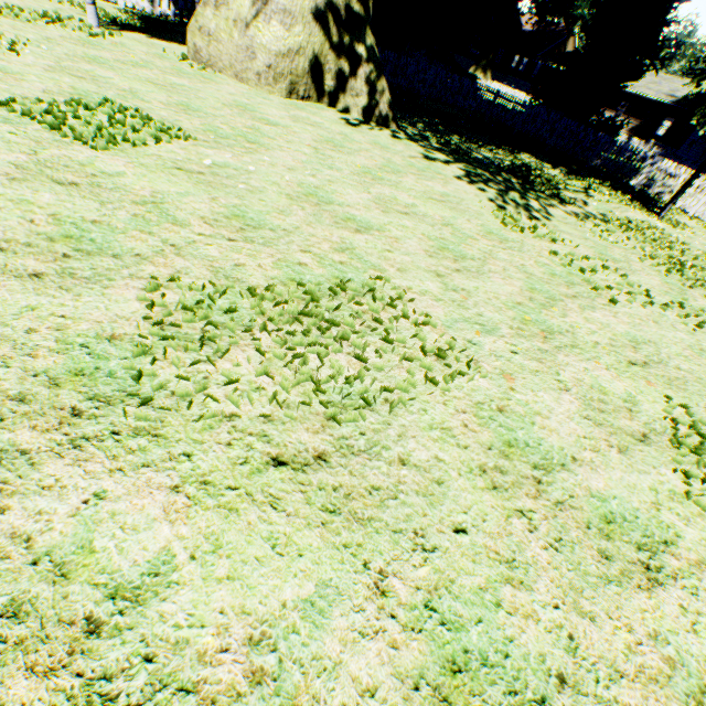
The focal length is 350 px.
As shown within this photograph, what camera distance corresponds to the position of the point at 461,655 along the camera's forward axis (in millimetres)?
1538

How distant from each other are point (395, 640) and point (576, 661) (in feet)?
2.93

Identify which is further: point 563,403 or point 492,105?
point 492,105

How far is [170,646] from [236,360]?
1.50m

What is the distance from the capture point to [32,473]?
1.58 m

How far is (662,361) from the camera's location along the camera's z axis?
162 inches

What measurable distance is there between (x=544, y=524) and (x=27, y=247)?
4006 mm

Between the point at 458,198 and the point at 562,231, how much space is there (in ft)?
8.30

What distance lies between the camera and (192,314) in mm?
2471

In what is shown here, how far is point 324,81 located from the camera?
9.16 m

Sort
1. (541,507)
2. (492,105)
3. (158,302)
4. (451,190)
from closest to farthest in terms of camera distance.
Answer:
1. (541,507)
2. (158,302)
3. (451,190)
4. (492,105)

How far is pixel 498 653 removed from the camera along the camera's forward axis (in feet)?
5.19

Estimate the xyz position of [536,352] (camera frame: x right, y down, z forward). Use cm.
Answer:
(182, -1, 350)

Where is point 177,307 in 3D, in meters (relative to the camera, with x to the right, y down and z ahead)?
(-1.27, -0.33, 2.55)

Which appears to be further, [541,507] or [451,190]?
[451,190]

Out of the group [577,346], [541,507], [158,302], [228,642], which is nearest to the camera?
[228,642]

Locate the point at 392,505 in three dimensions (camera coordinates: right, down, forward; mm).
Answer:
(215, 841, 1942)

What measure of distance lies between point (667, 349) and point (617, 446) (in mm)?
2543

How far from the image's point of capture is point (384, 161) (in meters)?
7.12

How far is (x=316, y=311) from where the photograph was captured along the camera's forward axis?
2994mm

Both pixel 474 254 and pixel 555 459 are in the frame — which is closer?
pixel 555 459

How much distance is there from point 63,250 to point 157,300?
36.3 inches

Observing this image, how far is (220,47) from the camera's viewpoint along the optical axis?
27.7 ft
